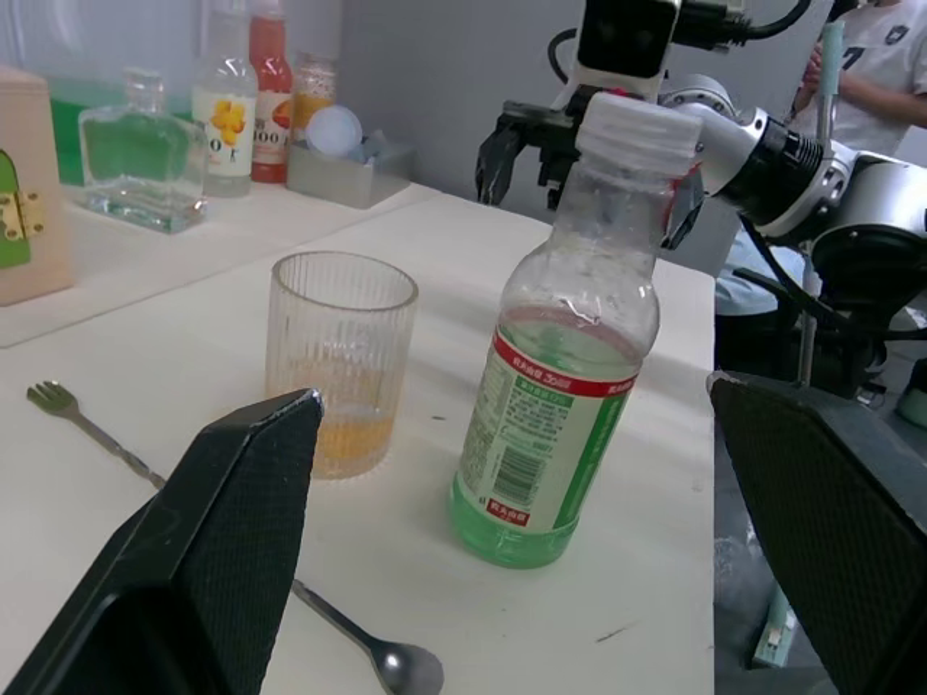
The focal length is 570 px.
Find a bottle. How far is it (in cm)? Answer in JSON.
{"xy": [577, 325], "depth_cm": 20.6}
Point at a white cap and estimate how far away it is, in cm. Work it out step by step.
Position in the image: (635, 133)
Opposite edges: (584, 120), (695, 150)
Span in the image = √((695 - 584)² + (150 - 120)²) = 115 px
Actual span ≈ 3.8 cm
Distance from the camera = focal length · actual span / span in the image = 570 · 3.8 / 115 = 18.8 cm
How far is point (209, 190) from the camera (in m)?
0.594
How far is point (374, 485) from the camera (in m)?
0.285
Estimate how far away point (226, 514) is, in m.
0.064
